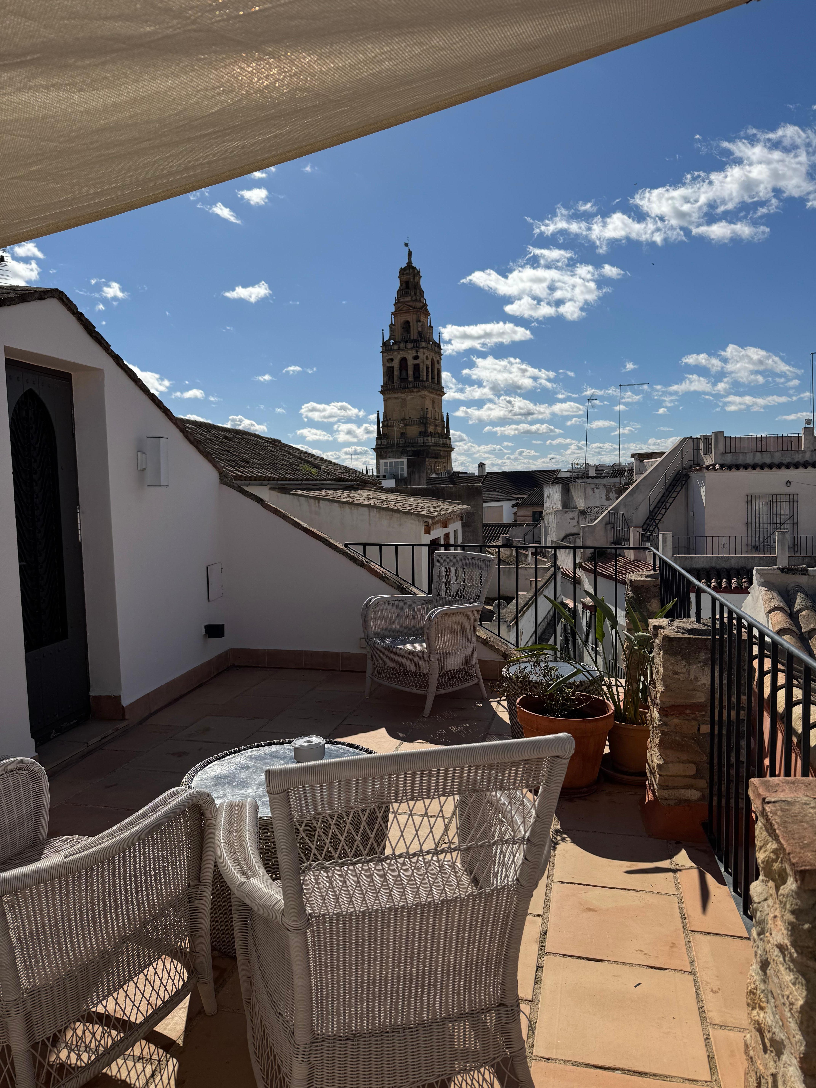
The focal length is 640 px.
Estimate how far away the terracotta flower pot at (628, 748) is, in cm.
296.5
